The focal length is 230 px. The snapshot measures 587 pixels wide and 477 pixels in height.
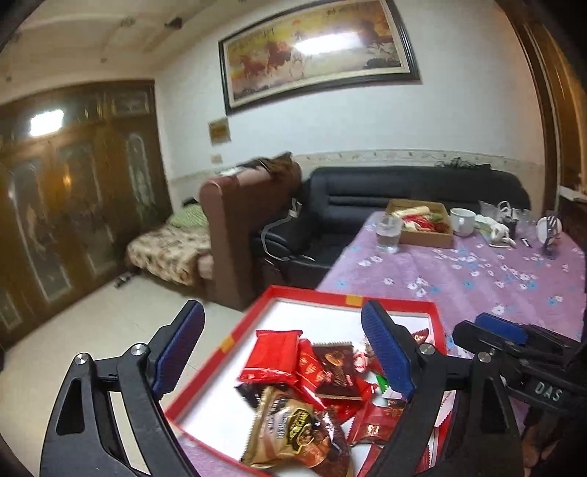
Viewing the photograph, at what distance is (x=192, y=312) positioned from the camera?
9.7 centimetres

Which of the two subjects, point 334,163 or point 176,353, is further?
point 334,163

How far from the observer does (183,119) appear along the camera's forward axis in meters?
2.432

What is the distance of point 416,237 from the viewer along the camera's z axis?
1.624 feet

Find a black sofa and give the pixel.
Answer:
(367, 198)

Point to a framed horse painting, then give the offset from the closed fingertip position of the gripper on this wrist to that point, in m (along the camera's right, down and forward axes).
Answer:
(316,51), offset (0.296, -1.674, 1.311)

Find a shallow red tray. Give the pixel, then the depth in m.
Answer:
(323, 295), 0.331 m

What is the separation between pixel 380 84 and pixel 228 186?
1.432m

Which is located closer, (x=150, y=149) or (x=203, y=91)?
(x=203, y=91)

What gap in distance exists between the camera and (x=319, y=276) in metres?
1.236

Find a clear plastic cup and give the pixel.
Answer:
(388, 232)

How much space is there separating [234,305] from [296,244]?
0.617 metres

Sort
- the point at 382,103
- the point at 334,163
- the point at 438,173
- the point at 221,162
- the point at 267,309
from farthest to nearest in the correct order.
the point at 221,162 > the point at 334,163 > the point at 382,103 > the point at 438,173 > the point at 267,309

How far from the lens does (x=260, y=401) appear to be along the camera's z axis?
179 mm

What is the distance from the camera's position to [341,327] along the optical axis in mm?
290

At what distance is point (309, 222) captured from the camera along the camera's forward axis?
1583mm

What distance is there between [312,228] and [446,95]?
1549mm

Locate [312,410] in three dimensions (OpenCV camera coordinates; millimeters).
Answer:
(25, 139, 146)

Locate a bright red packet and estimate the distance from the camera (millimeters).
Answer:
[273,354], 220 millimeters

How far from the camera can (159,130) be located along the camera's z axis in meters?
2.634

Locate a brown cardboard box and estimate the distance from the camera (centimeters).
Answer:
(427,235), 47.8 centimeters

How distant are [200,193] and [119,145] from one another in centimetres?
205.7

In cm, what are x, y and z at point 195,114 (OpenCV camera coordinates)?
(-105.6, -154.1, 231.8)
